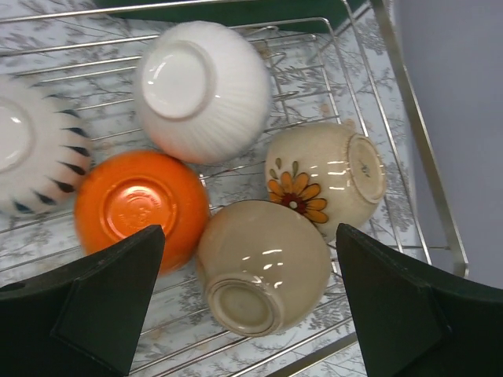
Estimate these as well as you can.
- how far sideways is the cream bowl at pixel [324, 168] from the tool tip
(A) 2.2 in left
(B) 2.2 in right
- B
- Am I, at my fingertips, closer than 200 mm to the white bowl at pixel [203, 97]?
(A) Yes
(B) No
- A
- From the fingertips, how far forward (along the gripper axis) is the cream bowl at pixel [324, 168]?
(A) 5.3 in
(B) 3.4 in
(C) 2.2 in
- B
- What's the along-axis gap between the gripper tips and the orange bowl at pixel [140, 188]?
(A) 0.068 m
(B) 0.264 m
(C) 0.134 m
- A
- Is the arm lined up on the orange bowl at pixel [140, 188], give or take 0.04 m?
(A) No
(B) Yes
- A
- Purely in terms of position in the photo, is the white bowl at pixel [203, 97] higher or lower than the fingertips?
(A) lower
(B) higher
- B
